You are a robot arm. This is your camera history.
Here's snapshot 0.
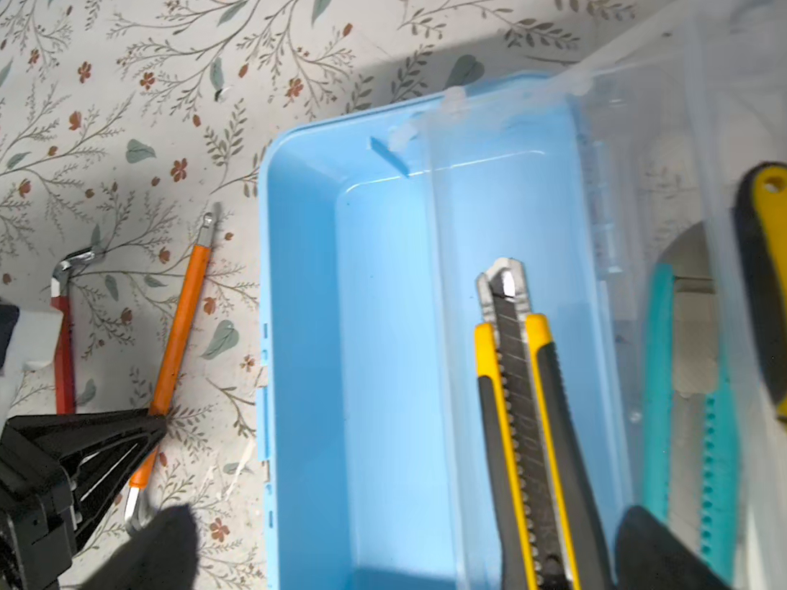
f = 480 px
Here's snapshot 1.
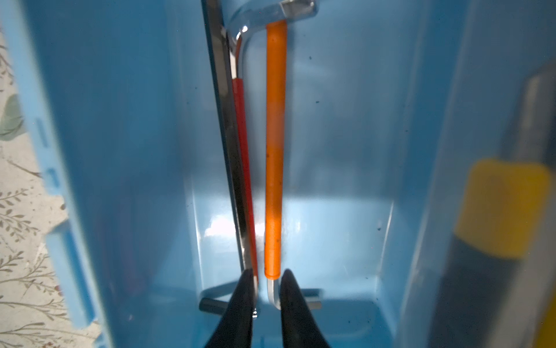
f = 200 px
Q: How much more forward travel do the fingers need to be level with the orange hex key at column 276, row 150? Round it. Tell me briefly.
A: Close to 5 cm.
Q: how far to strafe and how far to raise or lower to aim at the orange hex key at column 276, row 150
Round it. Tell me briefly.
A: Translate 1 cm to the right and 4 cm up.
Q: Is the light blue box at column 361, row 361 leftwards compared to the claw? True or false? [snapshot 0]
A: True.
